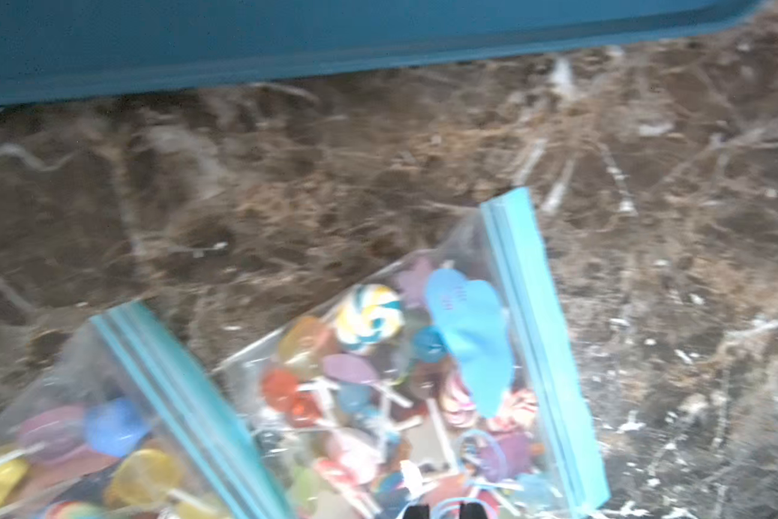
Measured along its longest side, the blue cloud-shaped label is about 6 centimeters.
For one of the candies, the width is 3 centimeters.
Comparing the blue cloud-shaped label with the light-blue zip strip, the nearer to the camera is the blue cloud-shaped label.
